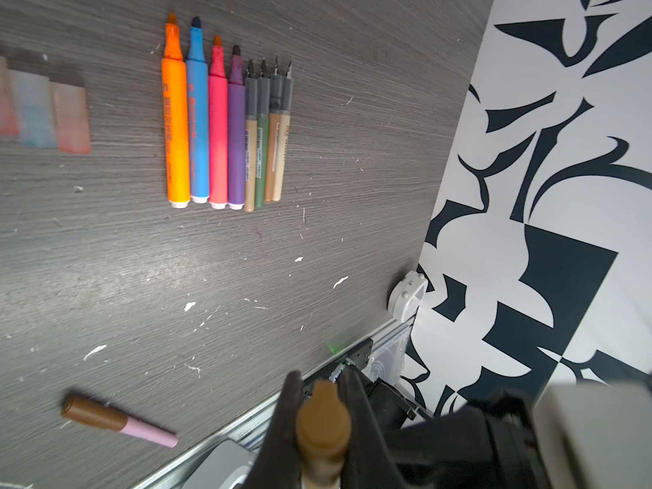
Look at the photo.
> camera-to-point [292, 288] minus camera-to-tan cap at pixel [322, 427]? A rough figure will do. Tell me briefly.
Looks like 305 mm.
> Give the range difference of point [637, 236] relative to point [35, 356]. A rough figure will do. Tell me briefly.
Point [637, 236] is farther by 258 mm.
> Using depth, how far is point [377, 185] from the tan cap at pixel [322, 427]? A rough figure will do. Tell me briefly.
The distance is about 390 mm.
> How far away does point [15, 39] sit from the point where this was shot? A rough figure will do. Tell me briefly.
Its depth is about 137 mm.
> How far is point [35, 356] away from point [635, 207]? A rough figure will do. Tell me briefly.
Straight line: 762 mm.
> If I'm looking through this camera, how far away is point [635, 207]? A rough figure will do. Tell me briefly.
About 449 mm from the camera.
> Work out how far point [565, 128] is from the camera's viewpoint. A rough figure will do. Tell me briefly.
Roughly 489 mm.
